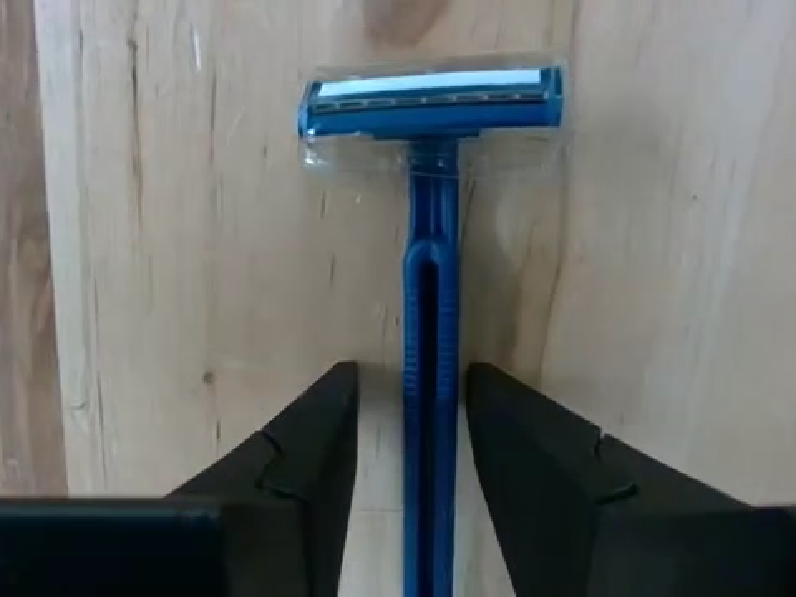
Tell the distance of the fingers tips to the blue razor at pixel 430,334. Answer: 2.5 centimeters
